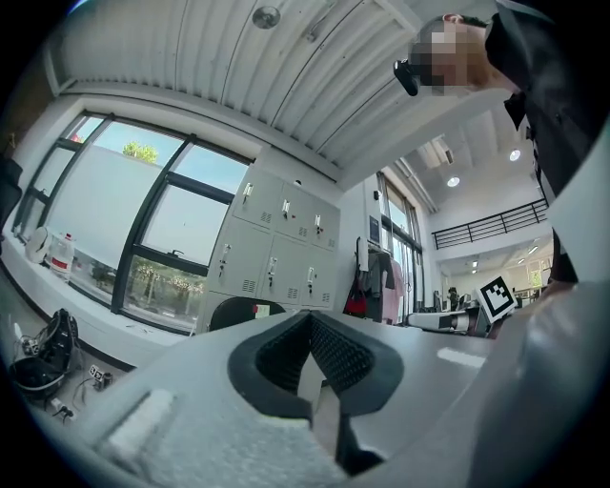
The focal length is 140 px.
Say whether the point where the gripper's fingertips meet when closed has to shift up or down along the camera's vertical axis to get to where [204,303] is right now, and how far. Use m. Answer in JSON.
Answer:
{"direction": "down", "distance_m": 0.271}

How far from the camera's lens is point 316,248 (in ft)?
3.600

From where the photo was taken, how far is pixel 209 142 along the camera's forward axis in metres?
1.466

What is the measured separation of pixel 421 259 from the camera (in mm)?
4695

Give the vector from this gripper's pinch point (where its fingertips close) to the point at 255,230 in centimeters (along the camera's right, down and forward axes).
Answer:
(-32.3, -11.7, 75.3)

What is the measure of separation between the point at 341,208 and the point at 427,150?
4.697 metres

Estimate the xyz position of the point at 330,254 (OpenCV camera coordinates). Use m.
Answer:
(0.194, 0.111, 1.164)

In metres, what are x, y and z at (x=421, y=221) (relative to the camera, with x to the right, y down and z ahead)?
(4.979, -0.817, 5.223)

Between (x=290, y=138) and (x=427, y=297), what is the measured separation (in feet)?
20.501

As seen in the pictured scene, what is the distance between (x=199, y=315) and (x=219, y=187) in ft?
4.752

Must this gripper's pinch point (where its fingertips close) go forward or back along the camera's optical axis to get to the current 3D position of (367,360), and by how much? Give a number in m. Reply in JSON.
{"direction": "back", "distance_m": 0.054}

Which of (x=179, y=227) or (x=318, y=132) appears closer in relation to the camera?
(x=179, y=227)

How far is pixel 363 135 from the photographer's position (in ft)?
5.032

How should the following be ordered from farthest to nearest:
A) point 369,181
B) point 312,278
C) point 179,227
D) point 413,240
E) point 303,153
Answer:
point 413,240
point 369,181
point 303,153
point 179,227
point 312,278

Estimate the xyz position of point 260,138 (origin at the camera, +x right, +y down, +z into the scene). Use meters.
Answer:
(-0.581, -1.290, 1.551)

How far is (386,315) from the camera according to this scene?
1.603 metres

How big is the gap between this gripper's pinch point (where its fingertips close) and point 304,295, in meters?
0.900

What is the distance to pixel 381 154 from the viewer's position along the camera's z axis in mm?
1495

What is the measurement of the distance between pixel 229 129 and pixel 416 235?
655.4 cm

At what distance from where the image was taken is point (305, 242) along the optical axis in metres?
1.052

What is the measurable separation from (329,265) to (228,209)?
125.6 centimetres

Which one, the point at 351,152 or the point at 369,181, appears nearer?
the point at 351,152

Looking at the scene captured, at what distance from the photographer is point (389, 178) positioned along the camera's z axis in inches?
175.82

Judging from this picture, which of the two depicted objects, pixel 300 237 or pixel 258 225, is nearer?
pixel 258 225

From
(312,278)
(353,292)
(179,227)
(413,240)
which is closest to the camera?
(312,278)

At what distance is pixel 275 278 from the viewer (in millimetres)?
867

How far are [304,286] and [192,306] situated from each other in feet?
3.762
